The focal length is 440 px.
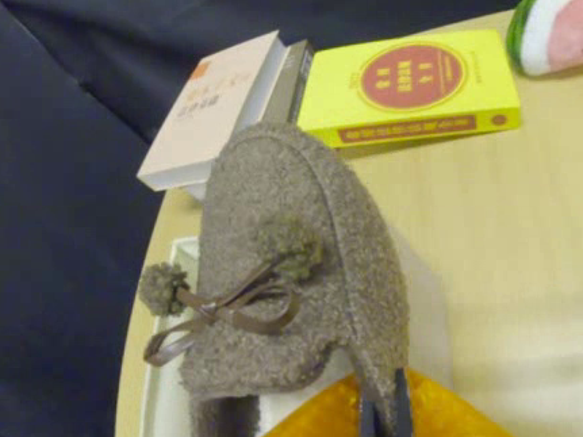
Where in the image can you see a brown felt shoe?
[287,253]

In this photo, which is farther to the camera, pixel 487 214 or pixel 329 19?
pixel 329 19

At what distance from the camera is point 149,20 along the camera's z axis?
0.78m

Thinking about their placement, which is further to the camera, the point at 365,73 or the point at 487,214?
the point at 365,73

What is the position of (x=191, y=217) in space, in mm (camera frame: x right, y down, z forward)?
(-153, 0, 650)

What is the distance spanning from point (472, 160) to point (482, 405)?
306 mm

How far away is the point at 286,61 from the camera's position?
0.62 m

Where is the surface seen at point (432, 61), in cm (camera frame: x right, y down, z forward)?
(17.2, -22.9, 49.9)

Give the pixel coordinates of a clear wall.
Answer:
(432, 307)

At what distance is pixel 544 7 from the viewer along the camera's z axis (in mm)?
387

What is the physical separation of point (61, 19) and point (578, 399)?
44.65 inches

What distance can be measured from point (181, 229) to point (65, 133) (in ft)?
1.57

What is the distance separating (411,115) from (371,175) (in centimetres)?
10.0

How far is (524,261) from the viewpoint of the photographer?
369 millimetres

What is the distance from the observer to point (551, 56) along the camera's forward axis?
417 mm

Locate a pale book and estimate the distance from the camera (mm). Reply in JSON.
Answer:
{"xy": [210, 108], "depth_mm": 577}

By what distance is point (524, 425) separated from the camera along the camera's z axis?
0.28 metres

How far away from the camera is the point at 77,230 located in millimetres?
893

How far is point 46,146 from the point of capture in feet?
2.77

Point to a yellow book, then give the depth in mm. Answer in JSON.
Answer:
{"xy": [407, 85], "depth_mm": 489}

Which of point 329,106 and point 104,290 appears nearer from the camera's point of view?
point 329,106
